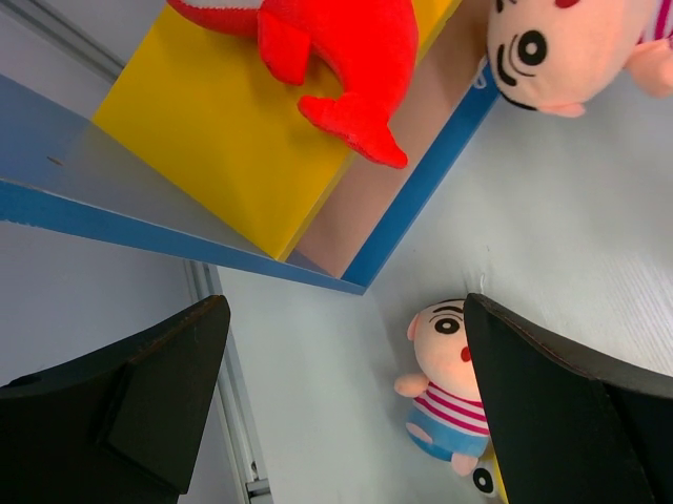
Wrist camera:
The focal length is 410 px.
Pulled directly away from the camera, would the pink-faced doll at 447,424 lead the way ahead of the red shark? yes
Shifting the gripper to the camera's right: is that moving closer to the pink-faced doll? yes
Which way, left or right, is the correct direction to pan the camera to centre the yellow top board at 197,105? left
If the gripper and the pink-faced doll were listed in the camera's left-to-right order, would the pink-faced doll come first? no
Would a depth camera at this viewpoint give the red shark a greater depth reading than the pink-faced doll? no
